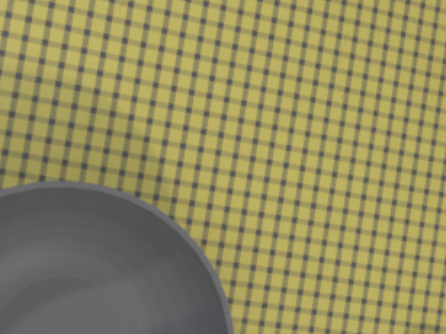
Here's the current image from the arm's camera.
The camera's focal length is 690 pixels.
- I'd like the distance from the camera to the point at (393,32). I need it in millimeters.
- Around 419 mm
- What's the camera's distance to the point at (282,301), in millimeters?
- Around 393 mm
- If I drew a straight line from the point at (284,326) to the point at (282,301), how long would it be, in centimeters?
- Around 1.4 cm
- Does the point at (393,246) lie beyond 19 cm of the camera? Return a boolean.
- True
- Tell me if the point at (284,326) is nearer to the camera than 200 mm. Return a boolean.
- False
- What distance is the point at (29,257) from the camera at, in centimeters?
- Around 35.7 cm
